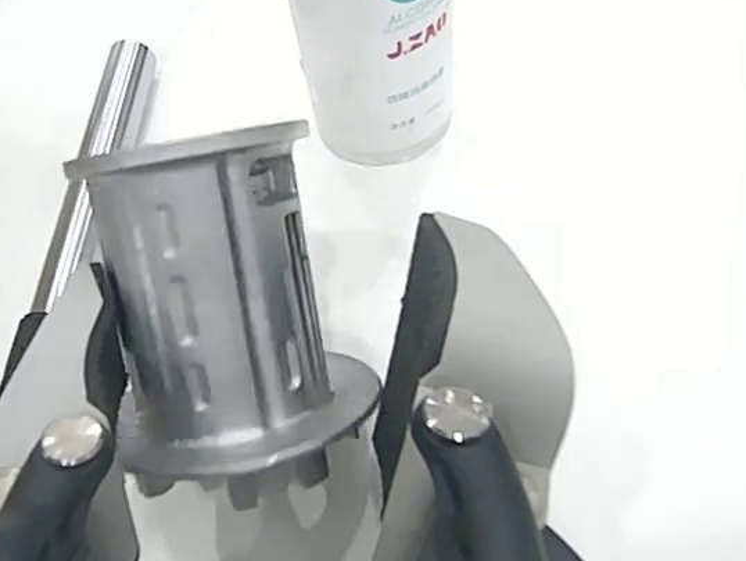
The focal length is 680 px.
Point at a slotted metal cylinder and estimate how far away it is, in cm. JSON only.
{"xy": [217, 297], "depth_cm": 10.3}
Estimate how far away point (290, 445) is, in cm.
10.4
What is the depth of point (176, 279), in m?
0.103
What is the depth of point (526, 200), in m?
0.169
